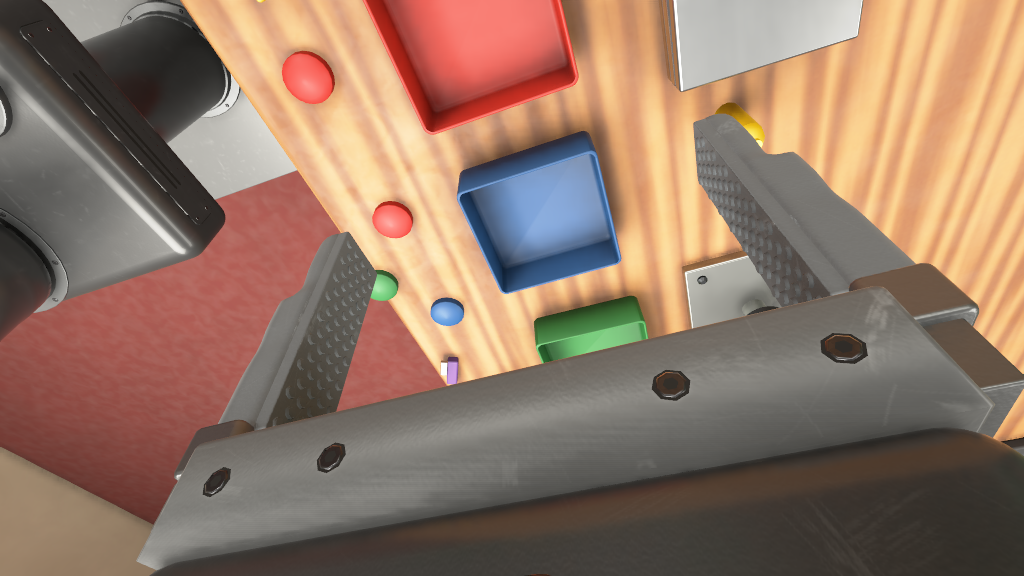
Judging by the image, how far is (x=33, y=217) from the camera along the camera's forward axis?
1.558ft

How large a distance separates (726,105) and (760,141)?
66 millimetres

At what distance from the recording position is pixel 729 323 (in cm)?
6.6

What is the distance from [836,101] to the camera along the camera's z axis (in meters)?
0.459

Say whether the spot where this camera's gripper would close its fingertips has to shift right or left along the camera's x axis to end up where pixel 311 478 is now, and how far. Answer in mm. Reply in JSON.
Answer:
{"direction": "left", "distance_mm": 31}

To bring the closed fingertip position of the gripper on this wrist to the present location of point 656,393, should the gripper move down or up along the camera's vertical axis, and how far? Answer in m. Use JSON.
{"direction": "down", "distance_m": 0.040}

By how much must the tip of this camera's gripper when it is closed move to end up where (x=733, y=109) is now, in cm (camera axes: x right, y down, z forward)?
(20.6, -14.1, 29.2)

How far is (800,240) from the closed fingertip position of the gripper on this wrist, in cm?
8.4

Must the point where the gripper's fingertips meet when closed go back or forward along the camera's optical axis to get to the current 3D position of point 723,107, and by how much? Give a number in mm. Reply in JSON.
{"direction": "forward", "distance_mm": 303}

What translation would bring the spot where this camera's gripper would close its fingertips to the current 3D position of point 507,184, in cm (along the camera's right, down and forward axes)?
(-0.7, -8.4, 35.3)

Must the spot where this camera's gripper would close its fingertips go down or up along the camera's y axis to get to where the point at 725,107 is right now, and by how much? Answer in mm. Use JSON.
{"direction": "up", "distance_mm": 146}

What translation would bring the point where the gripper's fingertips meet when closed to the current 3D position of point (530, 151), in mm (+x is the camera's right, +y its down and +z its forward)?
(17, -109, 319)

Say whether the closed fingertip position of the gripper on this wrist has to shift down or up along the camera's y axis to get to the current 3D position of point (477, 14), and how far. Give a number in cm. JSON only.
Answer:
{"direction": "up", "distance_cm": 20.5}

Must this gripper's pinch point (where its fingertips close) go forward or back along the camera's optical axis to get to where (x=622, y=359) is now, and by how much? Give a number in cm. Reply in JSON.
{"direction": "back", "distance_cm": 8.5}

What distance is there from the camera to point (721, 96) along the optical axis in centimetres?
45.3

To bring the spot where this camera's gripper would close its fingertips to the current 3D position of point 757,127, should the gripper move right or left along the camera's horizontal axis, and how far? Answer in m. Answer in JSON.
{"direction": "right", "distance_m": 0.213}

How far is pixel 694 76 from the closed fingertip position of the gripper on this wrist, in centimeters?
31.8

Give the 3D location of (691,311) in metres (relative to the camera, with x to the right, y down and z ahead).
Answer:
(0.234, 0.031, 0.619)
